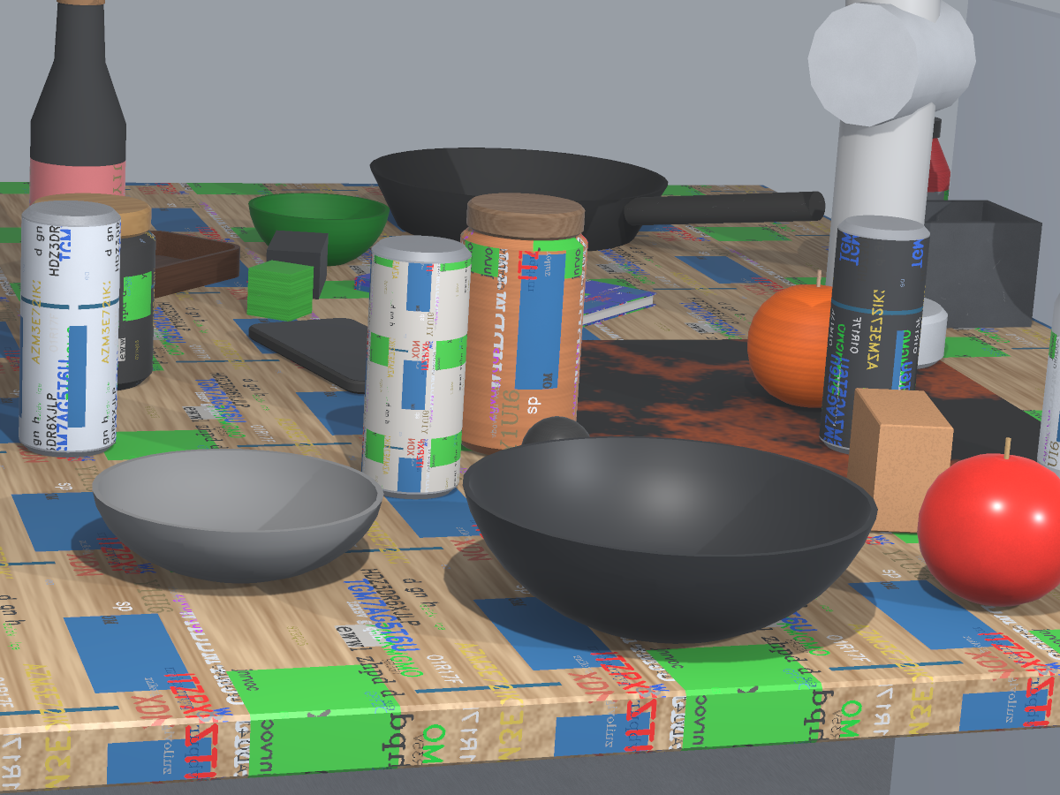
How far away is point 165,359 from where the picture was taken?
1719 millimetres

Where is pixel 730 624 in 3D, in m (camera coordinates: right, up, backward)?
(0.090, -0.102, -1.229)

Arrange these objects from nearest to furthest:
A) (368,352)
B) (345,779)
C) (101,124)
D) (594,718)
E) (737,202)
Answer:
(594,718), (368,352), (101,124), (737,202), (345,779)

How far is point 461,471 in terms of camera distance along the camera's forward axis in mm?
1513

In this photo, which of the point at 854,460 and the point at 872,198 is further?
the point at 872,198

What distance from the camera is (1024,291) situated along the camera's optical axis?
1951 millimetres

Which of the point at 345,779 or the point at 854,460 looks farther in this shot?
the point at 345,779

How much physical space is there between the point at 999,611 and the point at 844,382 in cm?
27.7

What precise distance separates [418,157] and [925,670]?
3.638ft

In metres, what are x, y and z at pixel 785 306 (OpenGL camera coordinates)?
(0.156, 0.055, -1.664)

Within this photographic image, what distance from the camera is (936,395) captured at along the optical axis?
174.1 centimetres

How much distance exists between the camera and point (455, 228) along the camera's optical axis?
6.925 ft

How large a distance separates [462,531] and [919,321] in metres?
0.33

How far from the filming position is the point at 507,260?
1508 mm

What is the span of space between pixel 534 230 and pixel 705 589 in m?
0.36

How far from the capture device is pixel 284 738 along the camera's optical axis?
114.7 centimetres

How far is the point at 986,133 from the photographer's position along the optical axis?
2.47 metres

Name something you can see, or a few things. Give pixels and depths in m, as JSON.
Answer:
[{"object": "box", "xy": [897, 452], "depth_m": 1.433}, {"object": "block", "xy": [280, 291], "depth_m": 1.837}]
